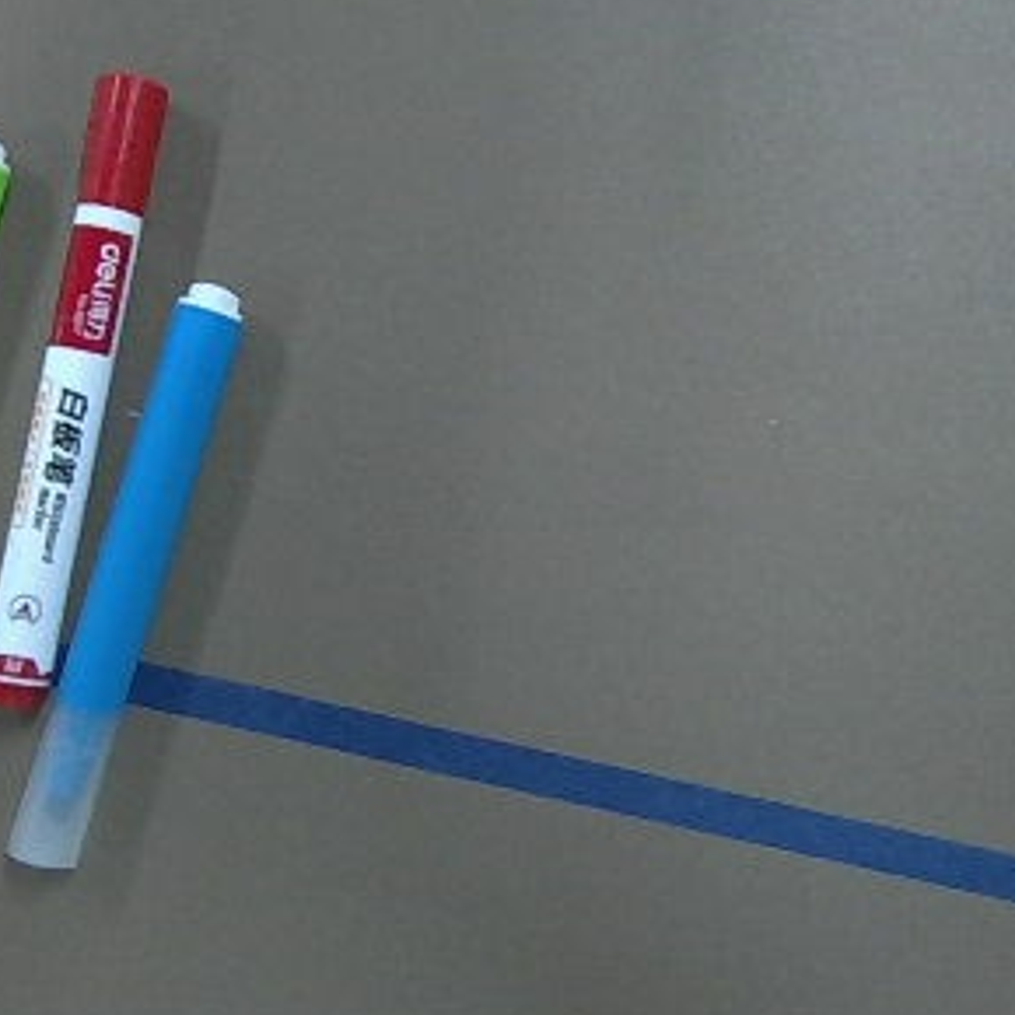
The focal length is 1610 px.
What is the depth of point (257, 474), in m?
0.371
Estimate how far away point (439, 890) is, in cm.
36.2
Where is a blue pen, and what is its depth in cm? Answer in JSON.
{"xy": [204, 327], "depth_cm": 36.0}
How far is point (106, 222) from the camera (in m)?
0.362
